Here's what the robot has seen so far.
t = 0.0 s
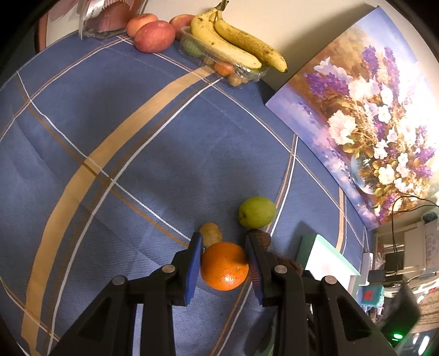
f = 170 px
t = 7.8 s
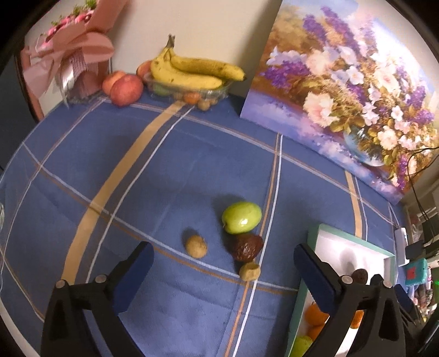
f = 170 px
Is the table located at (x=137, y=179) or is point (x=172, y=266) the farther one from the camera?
the table located at (x=137, y=179)
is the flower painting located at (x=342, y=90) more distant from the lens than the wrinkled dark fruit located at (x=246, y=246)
yes
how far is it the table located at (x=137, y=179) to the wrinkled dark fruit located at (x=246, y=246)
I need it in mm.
174 millimeters
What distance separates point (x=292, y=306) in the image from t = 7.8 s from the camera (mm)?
176 millimeters
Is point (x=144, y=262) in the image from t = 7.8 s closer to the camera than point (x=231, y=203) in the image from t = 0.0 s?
yes
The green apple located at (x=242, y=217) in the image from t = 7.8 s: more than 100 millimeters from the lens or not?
yes
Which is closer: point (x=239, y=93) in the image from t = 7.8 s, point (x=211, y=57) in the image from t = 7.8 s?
point (x=211, y=57) in the image from t = 7.8 s
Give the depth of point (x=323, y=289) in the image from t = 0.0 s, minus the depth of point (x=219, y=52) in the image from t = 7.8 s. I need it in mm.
-230 millimeters
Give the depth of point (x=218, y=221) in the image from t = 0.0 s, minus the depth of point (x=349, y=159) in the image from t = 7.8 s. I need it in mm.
-125 millimeters
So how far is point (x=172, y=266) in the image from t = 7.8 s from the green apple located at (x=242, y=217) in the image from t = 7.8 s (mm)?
101 millimeters
